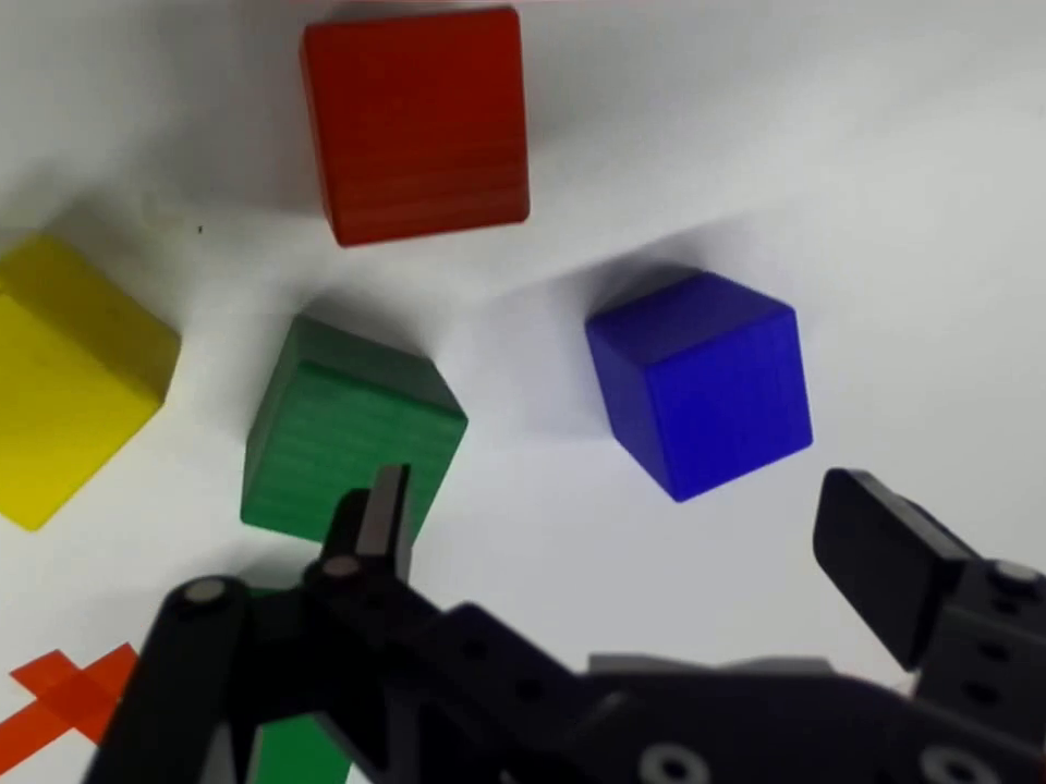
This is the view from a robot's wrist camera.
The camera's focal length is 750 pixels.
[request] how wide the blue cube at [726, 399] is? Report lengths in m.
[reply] 0.067 m.
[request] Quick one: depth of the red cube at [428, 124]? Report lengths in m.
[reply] 0.176 m.
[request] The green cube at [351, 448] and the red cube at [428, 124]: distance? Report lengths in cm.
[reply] 8.5 cm.
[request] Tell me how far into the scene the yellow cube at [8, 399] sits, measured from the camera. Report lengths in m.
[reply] 0.176 m.
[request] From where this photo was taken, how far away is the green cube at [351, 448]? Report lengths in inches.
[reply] 7.9 in.
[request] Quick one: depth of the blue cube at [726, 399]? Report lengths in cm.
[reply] 22.4 cm.
